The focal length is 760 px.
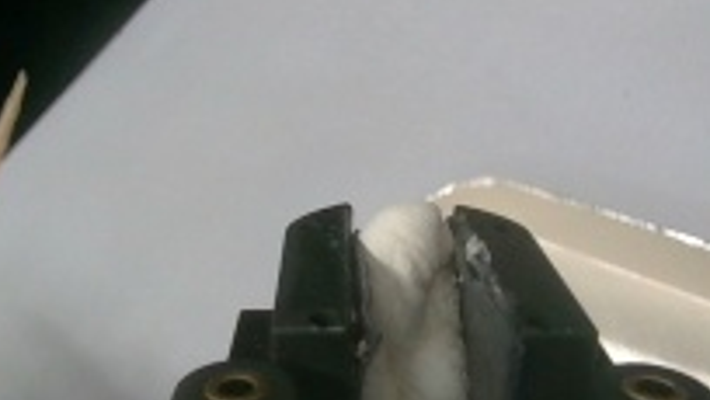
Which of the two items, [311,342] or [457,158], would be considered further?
[457,158]

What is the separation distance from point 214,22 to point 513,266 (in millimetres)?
394

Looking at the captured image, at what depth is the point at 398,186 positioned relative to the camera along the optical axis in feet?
0.990

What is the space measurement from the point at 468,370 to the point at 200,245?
25.8 centimetres

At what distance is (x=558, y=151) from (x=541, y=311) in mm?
206

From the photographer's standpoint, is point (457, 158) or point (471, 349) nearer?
point (471, 349)

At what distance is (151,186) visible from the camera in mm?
380

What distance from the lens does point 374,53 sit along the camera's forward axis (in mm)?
361

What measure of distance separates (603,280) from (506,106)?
0.303ft

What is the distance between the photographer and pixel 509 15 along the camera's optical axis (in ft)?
1.096

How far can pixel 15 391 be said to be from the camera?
13.10 inches

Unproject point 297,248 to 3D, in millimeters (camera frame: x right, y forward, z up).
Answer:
(-7, 97, -6)

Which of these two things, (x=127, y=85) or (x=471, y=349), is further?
(x=127, y=85)

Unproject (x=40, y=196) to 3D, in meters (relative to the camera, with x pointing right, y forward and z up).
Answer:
(-0.180, 0.427, 0.002)

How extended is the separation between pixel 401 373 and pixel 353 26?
0.311m

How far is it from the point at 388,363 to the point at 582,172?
191 millimetres

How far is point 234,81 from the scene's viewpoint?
403 millimetres

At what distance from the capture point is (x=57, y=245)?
38.9 cm

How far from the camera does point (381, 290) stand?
9.7 cm

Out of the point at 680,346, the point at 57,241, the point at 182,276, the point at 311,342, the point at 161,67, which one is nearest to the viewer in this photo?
the point at 311,342

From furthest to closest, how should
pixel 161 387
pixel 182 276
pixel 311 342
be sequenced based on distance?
1. pixel 182 276
2. pixel 161 387
3. pixel 311 342

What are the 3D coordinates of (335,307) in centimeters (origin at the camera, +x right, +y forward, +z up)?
(-0.2, 8.2, -1.2)

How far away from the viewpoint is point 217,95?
0.402m
